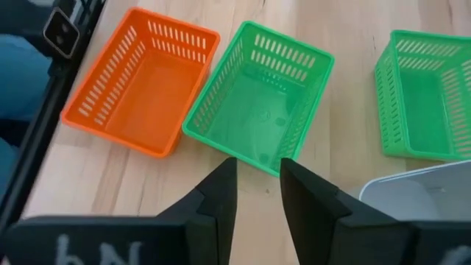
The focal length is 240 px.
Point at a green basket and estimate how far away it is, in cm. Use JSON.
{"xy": [251, 115], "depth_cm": 29.9}
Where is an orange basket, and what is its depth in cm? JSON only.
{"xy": [129, 104], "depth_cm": 29.3}
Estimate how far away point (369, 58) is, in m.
0.334
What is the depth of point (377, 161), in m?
0.287
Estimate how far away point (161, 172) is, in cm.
26.9
